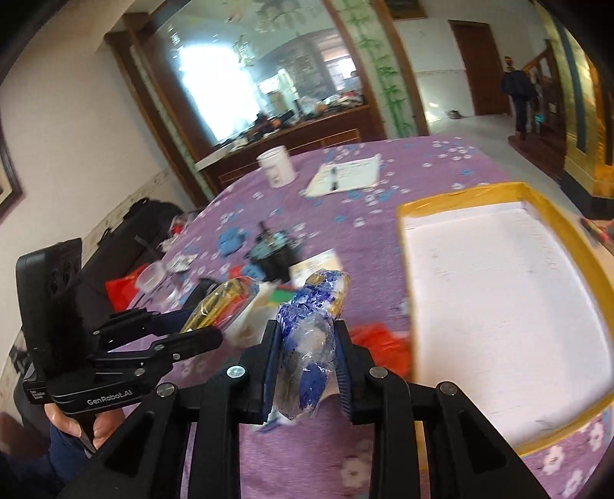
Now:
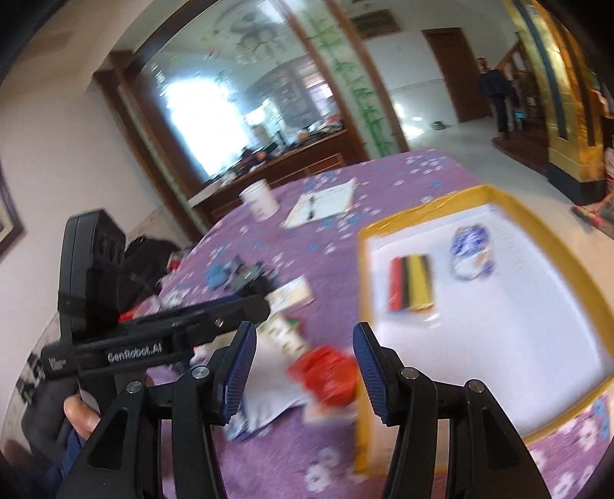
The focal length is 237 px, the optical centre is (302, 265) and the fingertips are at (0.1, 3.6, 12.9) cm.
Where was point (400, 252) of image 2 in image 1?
[436, 235]
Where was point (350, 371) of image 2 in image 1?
[405, 356]
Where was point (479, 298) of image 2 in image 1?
[513, 293]
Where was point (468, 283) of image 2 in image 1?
[504, 276]
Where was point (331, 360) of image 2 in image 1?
[385, 341]
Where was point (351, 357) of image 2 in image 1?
[406, 341]
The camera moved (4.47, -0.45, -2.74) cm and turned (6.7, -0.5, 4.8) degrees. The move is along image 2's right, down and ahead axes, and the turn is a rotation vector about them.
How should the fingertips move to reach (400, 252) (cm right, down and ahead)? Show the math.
In image 1: (436, 235)
Lens distortion: too large to triangulate
Estimated depth ≈ 31.7 cm
Right of the camera ≈ 14.0 cm
Down from the camera ≈ -1.8 cm
From the fingertips = (right, down, depth) − fingertips = (14.0, -1.8, 31.7) − (0.1, 3.6, 12.9) = (13.9, -5.4, 18.8) cm
Between the fingers? no
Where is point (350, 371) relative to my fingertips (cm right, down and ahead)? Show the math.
In image 1: (405, 356)
Lens distortion: too large to triangulate
Estimated depth ≈ 17.1 cm
Right of the camera ≈ 3.8 cm
Down from the camera ≈ 8.4 cm
From the fingertips = (right, down, depth) − fingertips = (3.8, 8.4, 17.1) − (0.1, 3.6, 12.9) = (3.7, 4.8, 4.2) cm
Between the fingers? no
